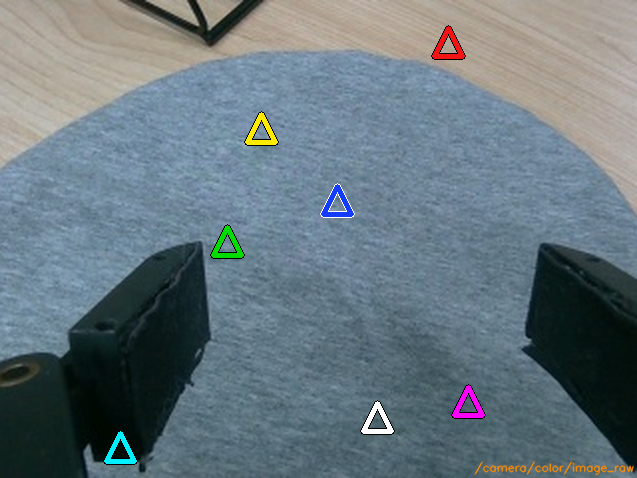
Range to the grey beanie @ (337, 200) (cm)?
15.0 cm.
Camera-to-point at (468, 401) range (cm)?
12.3 cm.
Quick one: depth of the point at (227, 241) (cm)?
14.1 cm.
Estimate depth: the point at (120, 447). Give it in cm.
6.5 cm.
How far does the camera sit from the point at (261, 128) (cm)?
16.1 cm.
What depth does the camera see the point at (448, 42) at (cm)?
19.3 cm.
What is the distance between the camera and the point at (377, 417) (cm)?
12.0 cm.
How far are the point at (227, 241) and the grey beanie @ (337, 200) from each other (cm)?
4.0 cm.
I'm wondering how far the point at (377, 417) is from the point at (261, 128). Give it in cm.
10.6 cm.
